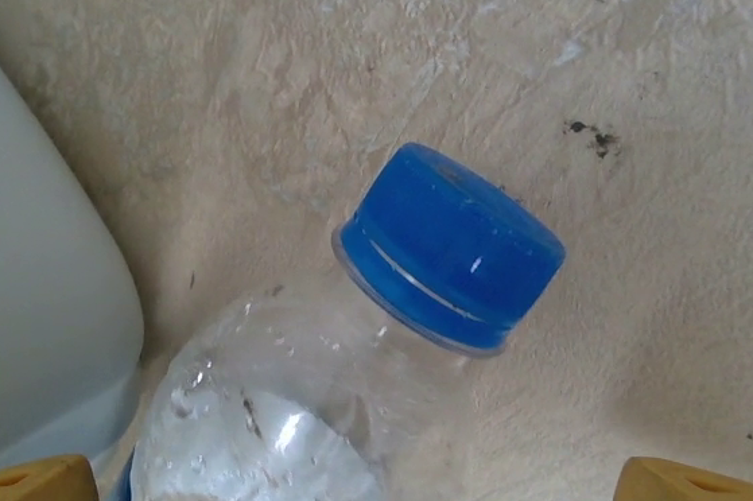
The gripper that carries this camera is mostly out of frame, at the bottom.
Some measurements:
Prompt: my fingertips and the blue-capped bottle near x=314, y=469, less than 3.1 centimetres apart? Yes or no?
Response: yes

